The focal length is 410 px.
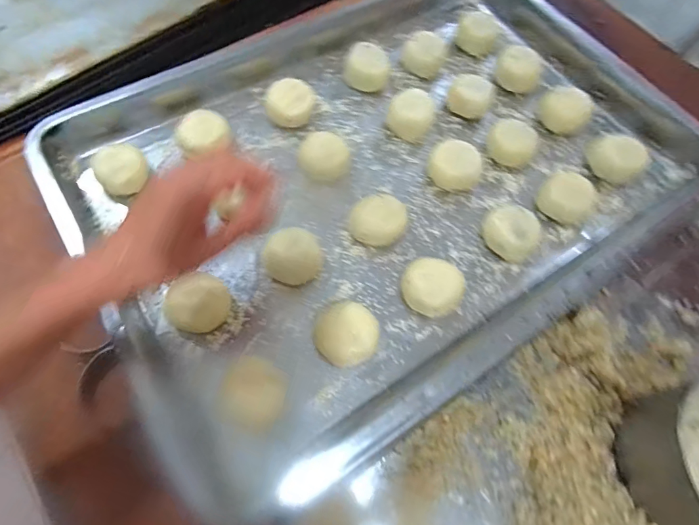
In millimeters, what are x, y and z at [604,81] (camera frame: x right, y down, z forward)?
(304, -218, 525)

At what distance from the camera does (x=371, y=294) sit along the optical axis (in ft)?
1.256

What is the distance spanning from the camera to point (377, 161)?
1.465ft

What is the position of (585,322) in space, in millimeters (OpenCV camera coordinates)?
(204, 53, 379)

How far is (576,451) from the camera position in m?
0.361

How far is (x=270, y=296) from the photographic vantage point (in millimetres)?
371

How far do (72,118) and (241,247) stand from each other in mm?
202

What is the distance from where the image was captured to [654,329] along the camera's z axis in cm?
42.6

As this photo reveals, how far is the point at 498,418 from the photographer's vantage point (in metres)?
0.378

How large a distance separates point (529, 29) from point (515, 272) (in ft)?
1.150

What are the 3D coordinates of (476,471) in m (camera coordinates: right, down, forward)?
(0.106, 0.177, 0.360)

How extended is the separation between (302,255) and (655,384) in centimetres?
33.1

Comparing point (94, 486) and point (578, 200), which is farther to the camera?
point (578, 200)

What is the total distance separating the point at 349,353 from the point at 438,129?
0.281 meters

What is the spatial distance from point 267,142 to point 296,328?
0.211 m

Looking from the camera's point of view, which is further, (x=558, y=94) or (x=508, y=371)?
(x=558, y=94)

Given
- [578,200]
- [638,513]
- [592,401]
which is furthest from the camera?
[578,200]

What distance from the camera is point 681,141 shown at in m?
0.475

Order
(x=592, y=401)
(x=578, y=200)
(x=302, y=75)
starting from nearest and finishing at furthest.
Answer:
(x=592, y=401) < (x=578, y=200) < (x=302, y=75)

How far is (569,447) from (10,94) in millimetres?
720

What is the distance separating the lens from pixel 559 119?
1.609 feet

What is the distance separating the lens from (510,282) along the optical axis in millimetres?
403

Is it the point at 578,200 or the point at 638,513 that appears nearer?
the point at 638,513
